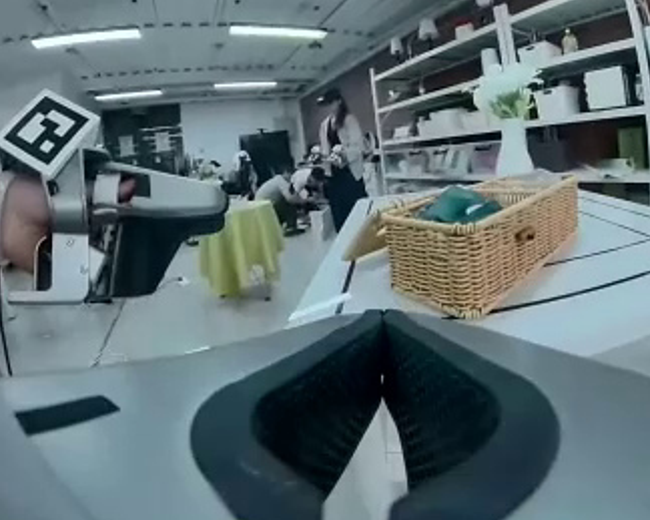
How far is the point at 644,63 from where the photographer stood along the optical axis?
34.07 inches

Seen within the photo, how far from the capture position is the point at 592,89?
1250 millimetres

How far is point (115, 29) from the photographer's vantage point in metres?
2.313

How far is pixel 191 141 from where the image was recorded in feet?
17.433

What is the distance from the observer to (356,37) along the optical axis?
12.868 feet

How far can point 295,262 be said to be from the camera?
3026mm

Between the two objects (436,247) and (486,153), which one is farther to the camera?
(486,153)

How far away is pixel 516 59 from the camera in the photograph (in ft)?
5.501

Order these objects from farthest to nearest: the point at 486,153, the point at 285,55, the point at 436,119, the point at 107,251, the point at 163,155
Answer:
the point at 163,155, the point at 285,55, the point at 436,119, the point at 486,153, the point at 107,251

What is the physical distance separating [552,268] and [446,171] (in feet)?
9.044

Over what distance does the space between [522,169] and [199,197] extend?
73.1 cm

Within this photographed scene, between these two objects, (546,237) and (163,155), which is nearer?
(546,237)

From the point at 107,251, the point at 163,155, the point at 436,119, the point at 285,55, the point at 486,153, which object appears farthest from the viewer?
the point at 163,155

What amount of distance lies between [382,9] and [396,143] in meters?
1.933

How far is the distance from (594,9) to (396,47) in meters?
2.214

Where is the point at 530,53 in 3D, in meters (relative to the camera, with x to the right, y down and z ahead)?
(1.497, -1.439, 1.516)

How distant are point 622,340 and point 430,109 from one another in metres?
3.963

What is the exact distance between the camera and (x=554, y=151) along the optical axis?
1.706 metres

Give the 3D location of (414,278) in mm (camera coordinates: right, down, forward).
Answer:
(92, 21, 314)

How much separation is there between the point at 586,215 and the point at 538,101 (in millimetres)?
1940

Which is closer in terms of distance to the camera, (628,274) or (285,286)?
(628,274)

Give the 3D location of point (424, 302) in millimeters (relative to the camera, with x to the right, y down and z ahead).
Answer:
(101, 47, 312)

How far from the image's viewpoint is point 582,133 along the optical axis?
181.9cm
